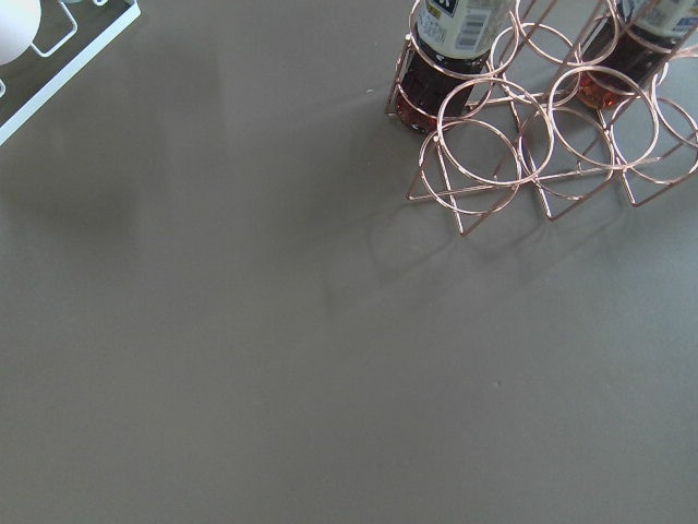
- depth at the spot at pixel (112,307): 42.1 centimeters.
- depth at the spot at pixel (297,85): 49.4 centimeters.
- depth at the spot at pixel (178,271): 43.5 centimeters.
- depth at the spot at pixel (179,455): 39.6 centimeters.
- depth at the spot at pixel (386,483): 40.6 centimeters.
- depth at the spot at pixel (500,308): 45.5 centimeters.
